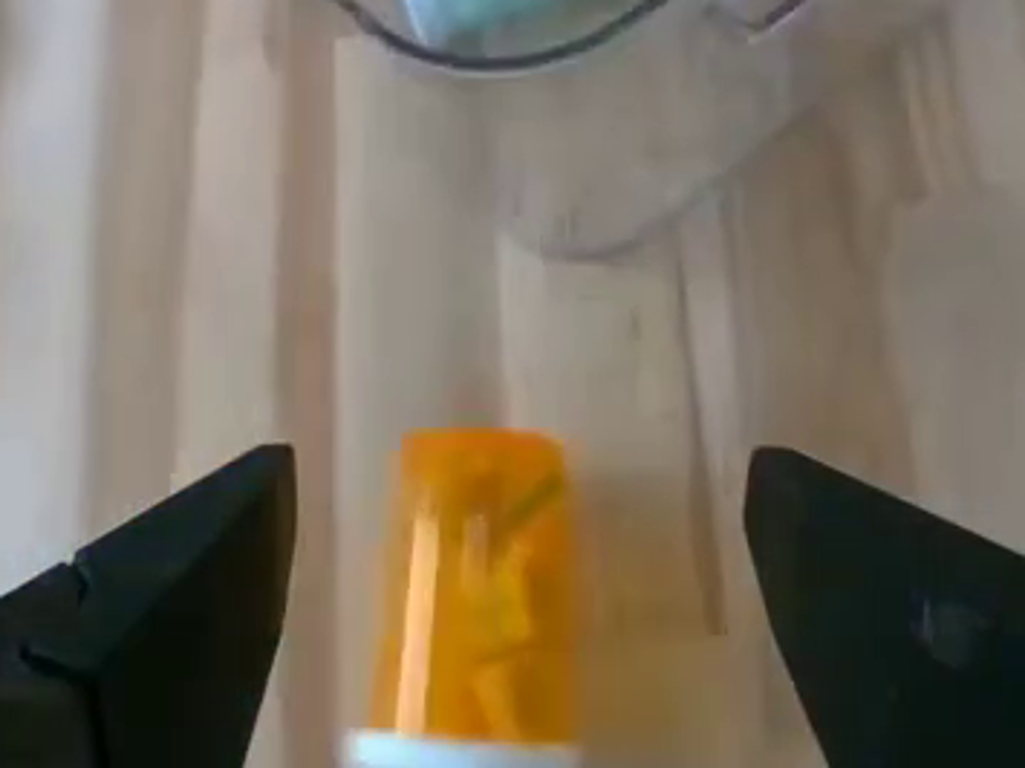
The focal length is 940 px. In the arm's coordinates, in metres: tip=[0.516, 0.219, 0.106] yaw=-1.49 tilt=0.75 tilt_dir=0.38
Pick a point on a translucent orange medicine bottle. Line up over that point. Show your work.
Translucent orange medicine bottle: at (495, 587)
Where the gripper would land: (630, 580)
Offset right in the image ~ -0.023 m
Offset up in the image ~ -0.003 m
Image right, in the arm's axes = (cos(yaw), sin(yaw)) = (cos(-1.49), sin(-1.49)) = (0.081, -0.997)
Image up, in the arm's axes = (-sin(yaw), cos(yaw)) = (0.997, 0.081)
Move = offset right * image right + offset up * image up = -0.023 * (0.081, -0.997) + (-0.003) * (0.997, 0.081) = (-0.005, 0.023) m
Goal = tip + move = (0.516, 0.219) + (-0.005, 0.023) = (0.511, 0.242) m
Distance to move = sqrt((-0.005)**2 + 0.023**2) = 0.024 m
Lined up already (within 0.02 m)? 0.024 >= 0.02, so no
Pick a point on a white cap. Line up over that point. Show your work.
White cap: at (495, 766)
Where the gripper would land: (630, 580)
Offset right in the image ~ -0.024 m
Offset up in the image ~ -0.035 m
Image right, in the arm's axes = (cos(yaw), sin(yaw)) = (cos(-1.49), sin(-1.49)) = (0.081, -0.997)
Image up, in the arm's axes = (-sin(yaw), cos(yaw)) = (0.997, 0.081)
Move = offset right * image right + offset up * image up = -0.024 * (0.081, -0.997) + (-0.035) * (0.997, 0.081) = (-0.037, 0.021) m
Goal = tip + move = (0.516, 0.219) + (-0.037, 0.021) = (0.479, 0.240) m
Distance to move = sqrt((-0.037)**2 + 0.021**2) = 0.043 m
Lined up already (within 0.02 m)? 0.043 >= 0.02, so no
